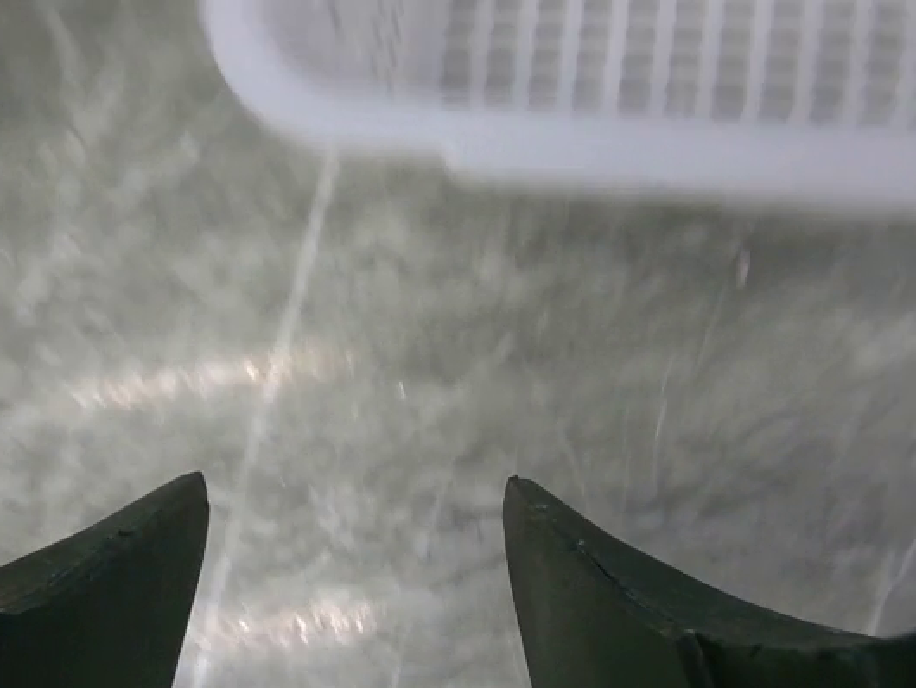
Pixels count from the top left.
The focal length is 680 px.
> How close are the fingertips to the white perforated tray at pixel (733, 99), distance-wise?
8.1 inches
